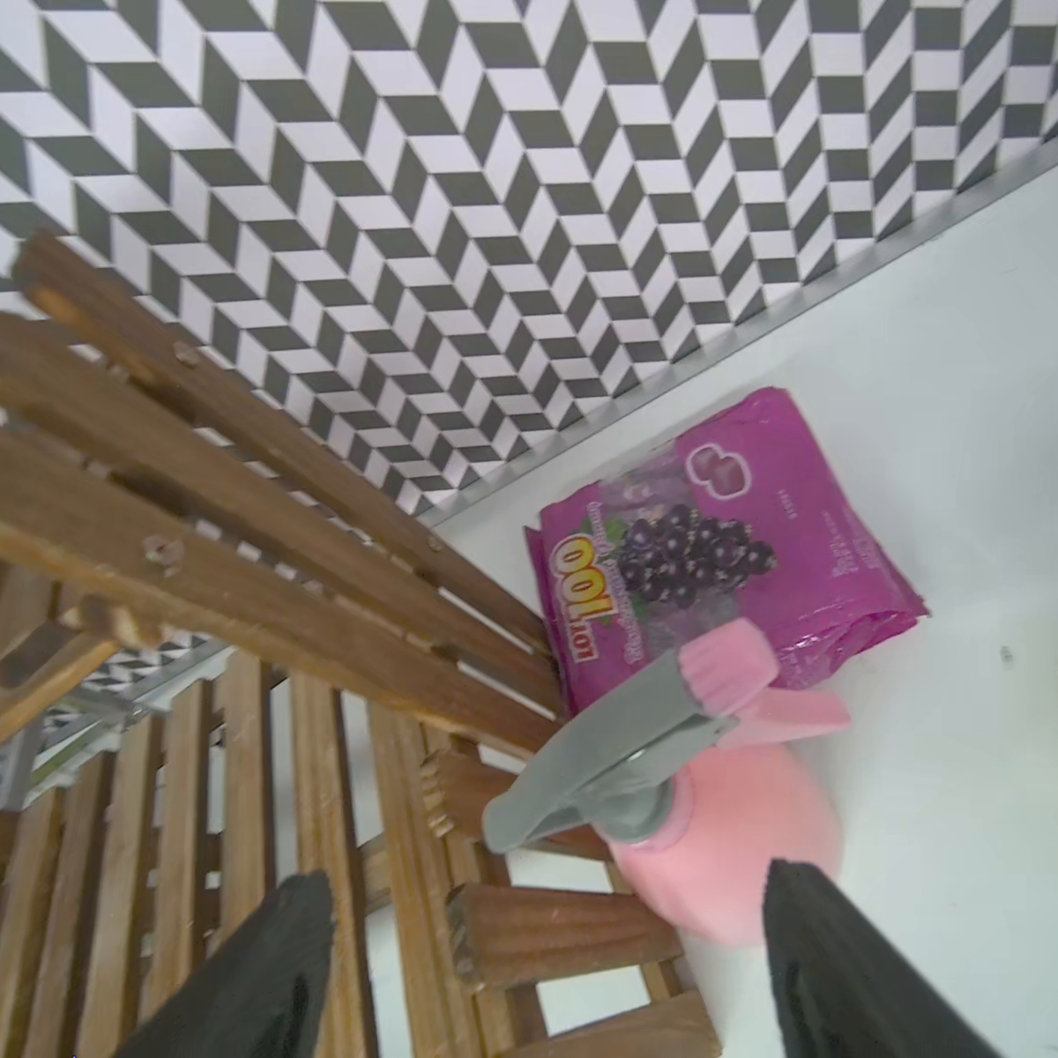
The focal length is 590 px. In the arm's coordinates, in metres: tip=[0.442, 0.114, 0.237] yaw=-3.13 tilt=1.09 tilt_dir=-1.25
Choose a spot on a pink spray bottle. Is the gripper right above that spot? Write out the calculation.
Pink spray bottle: pixel (743, 852)
Going straight down, the gripper lands at: (726, 917)
Error right in the image ~ 0.009 m
Error up in the image ~ 0.018 m
Image right, in the arm's axes = (cos(yaw), sin(yaw)) = (cos(-3.13), sin(-3.13)) = (-1.000, -0.012)
Image up, in the arm's axes = (-sin(yaw), cos(yaw)) = (0.012, -1.000)
Move = error right * image right + error up * image up = 0.009 * (-1.000, -0.012) + 0.018 * (0.012, -1.000) = (-0.009, -0.018) m
Goal = tip + move = (0.442, 0.114) + (-0.009, -0.018) = (0.433, 0.096) m
Distance to move = sqrt((-0.009)**2 + (-0.018)**2) = 0.02012 m
Lined up (within 0.02 m)? 0.02012 >= 0.02, so no
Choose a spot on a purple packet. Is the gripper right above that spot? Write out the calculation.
Purple packet: pixel (715, 548)
Going straight down, the gripper lands at: (726, 917)
Error right in the image ~ 0.013 m
Error up in the image ~ 0.149 m
Image right, in the arm's axes = (cos(yaw), sin(yaw)) = (cos(-3.13), sin(-3.13)) = (-1.000, -0.012)
Image up, in the arm's axes = (-sin(yaw), cos(yaw)) = (0.012, -1.000)
Move = error right * image right + error up * image up = 0.013 * (-1.000, -0.012) + 0.149 * (0.012, -1.000) = (-0.011, -0.149) m
Goal = tip + move = (0.442, 0.114) + (-0.011, -0.149) = (0.431, -0.035) m
Distance to move = sqrt((-0.011)**2 + (-0.149)**2) = 0.149 m
Lined up (within 0.02 m)? 0.149 >= 0.02, so no
